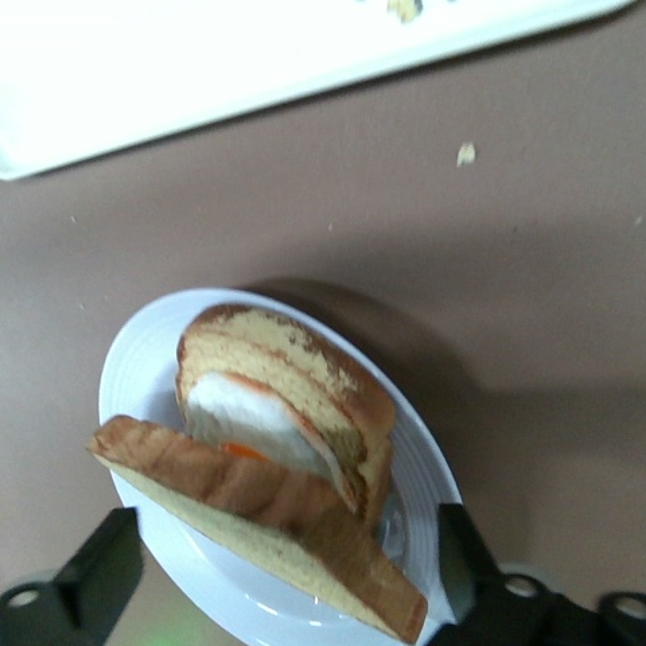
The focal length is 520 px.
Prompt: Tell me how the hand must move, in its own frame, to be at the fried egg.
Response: 0.5 inches to the left; 0.6 inches up; 1.9 inches forward

